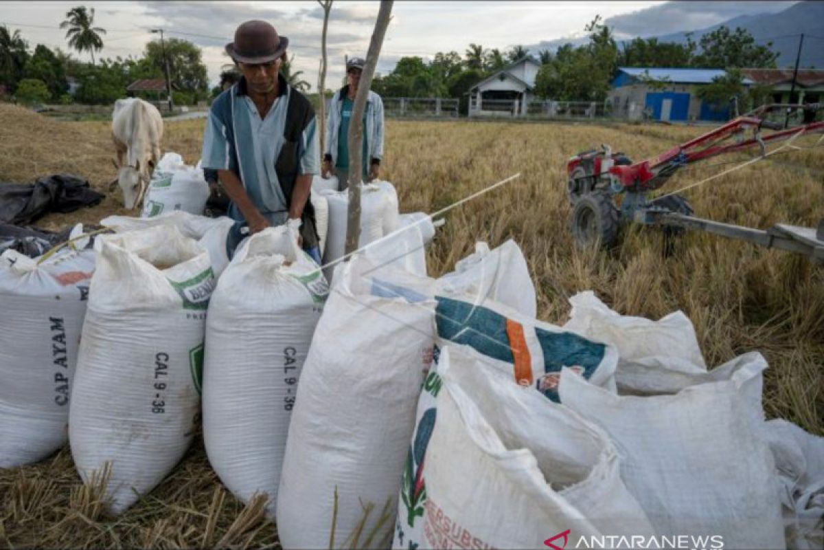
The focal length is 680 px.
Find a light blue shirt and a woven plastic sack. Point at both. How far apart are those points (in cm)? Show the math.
Light blue shirt: at (258, 150), depth ≈ 260.6 cm
Woven plastic sack: at (139, 362), depth ≈ 194.6 cm
Offset in the image plane ≈ 74.6 cm
Depth offset = 260.6 - 194.6 = 66.0 cm
Straight-line distance = sqrt(offset in the image plane^2 + depth offset^2) = sqrt(74.6^2 + 66.0^2) = 99.6 cm
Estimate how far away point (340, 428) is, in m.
1.685
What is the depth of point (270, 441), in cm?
197.5
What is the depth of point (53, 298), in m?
2.082
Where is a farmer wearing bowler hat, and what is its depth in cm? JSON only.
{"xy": [264, 141], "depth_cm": 259.5}
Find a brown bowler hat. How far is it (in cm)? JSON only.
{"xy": [256, 42], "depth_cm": 238.0}
